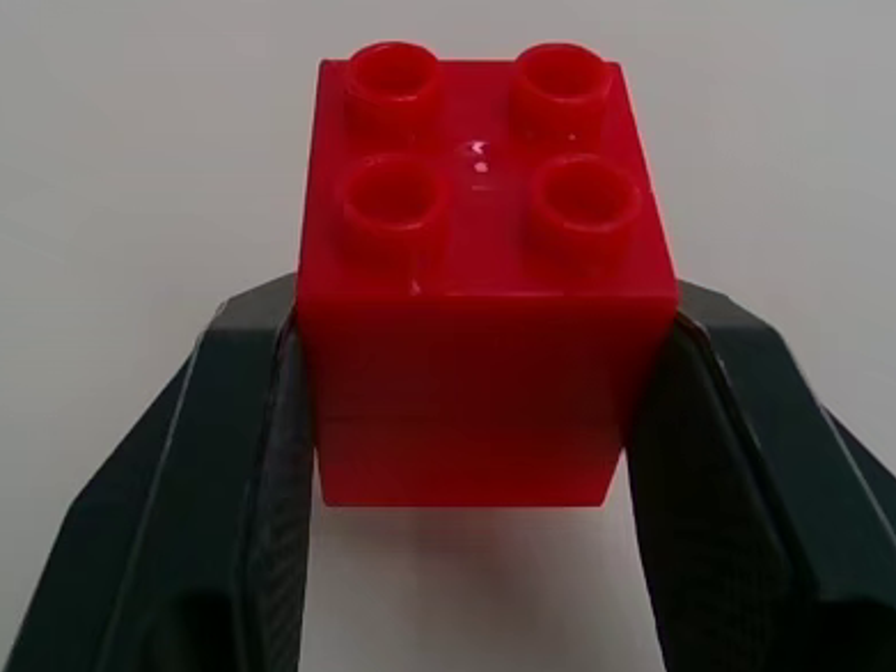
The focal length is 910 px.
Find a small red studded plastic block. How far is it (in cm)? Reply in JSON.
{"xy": [482, 269], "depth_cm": 7.6}
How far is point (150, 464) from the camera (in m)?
0.064
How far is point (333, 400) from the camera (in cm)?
8.4
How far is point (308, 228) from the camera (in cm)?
7.9
